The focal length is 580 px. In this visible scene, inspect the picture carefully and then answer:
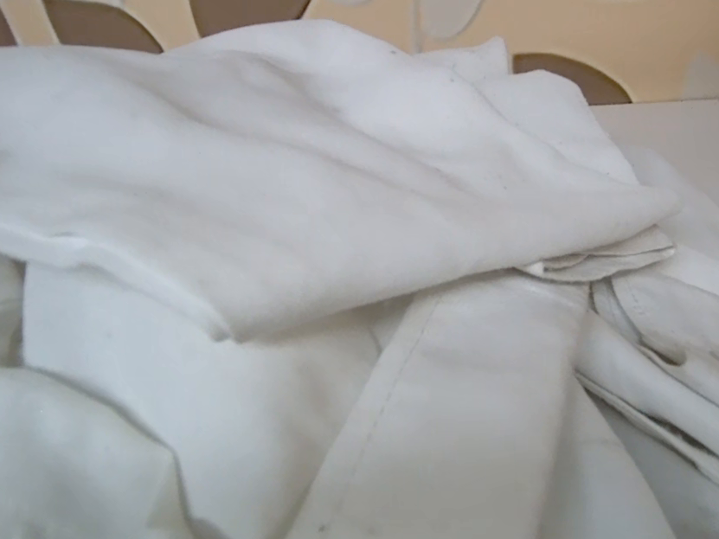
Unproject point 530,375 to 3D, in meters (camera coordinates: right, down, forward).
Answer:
(0.040, 0.023, 0.130)

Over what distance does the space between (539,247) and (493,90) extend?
0.097 metres

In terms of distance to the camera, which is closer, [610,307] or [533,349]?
[533,349]

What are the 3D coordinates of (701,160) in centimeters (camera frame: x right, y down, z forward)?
(21.8, -6.5, 33.9)

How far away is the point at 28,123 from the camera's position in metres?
0.169

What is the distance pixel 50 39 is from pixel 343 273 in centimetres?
42.1

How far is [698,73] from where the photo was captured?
42.1 centimetres

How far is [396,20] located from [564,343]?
1.131 ft

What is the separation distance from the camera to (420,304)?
0.149 metres

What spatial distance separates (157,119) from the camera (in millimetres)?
168

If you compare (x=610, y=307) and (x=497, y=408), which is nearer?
(x=497, y=408)

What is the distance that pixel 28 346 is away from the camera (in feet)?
0.467

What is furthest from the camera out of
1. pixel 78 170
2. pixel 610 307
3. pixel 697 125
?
pixel 697 125

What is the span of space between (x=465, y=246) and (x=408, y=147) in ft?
0.212

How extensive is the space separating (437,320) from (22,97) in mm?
126

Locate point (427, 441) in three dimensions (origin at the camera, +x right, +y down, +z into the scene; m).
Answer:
(0.014, 0.032, 0.115)

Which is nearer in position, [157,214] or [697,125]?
[157,214]

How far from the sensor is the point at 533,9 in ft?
1.352

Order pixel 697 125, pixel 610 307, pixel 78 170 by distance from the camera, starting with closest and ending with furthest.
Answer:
pixel 78 170
pixel 610 307
pixel 697 125

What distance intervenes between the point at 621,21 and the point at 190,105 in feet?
1.166

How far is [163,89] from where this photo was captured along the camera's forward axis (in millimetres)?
189

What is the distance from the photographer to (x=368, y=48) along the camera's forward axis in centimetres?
24.0

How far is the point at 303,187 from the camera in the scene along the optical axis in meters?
0.155
